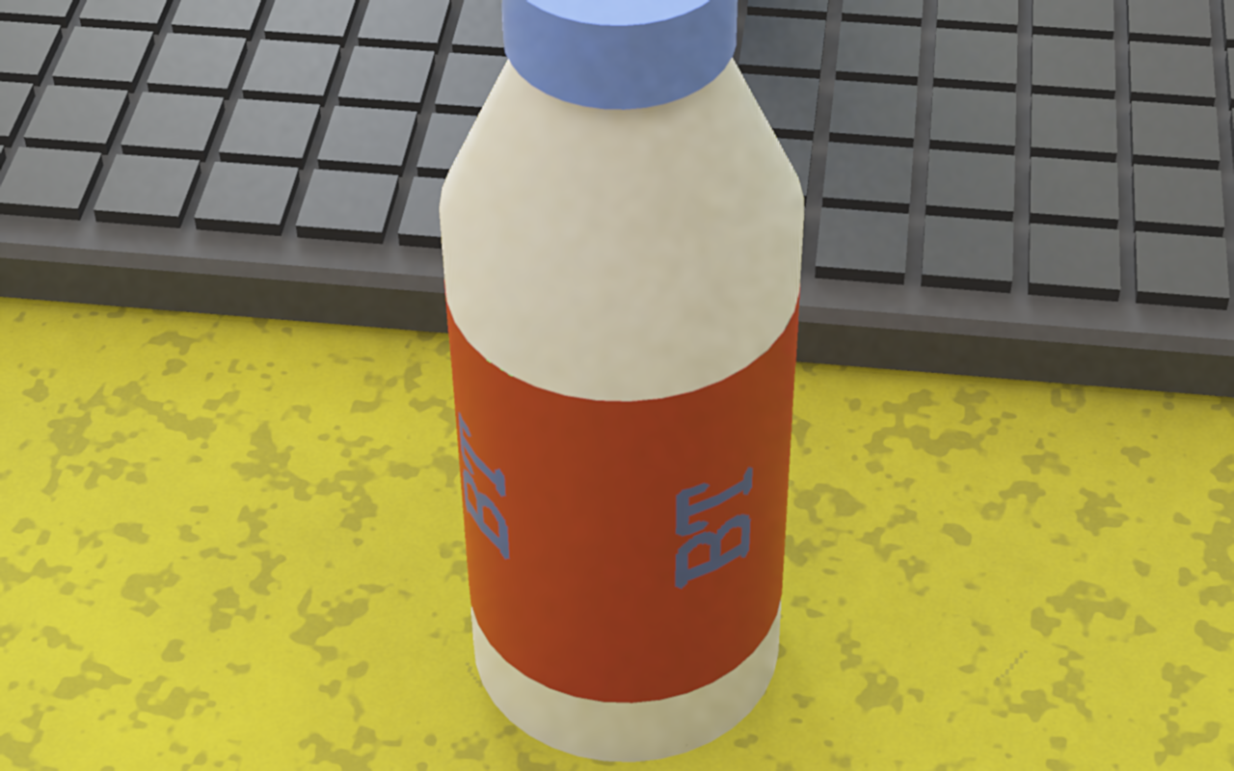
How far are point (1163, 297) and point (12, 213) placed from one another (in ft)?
0.691

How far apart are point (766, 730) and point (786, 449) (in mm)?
54

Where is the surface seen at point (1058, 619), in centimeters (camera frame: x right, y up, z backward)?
(7.2, -3.8, -40.8)

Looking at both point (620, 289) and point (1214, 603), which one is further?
point (1214, 603)

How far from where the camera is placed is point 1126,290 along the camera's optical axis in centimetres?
44.3

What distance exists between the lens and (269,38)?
496 mm

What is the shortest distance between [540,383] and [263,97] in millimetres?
170

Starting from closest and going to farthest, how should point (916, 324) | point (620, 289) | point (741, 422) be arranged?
point (620, 289) → point (741, 422) → point (916, 324)

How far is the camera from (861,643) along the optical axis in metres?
0.404

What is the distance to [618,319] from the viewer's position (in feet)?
1.054

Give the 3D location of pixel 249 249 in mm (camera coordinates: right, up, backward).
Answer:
(-67, 25, -453)

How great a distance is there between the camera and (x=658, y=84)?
307 mm

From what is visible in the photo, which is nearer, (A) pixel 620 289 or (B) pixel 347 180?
(A) pixel 620 289

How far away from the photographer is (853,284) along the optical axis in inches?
17.51

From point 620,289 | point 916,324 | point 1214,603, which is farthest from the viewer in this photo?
point 916,324

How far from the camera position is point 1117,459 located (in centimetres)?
43.3

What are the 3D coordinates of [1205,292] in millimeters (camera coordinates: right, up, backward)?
(104, 16, -438)

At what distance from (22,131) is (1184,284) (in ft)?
0.724

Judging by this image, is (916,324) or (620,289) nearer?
(620,289)

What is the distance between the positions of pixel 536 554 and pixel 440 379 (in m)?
0.096

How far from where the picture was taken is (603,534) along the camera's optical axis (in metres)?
0.350

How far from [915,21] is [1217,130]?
2.56 inches

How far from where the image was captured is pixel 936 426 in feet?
1.440
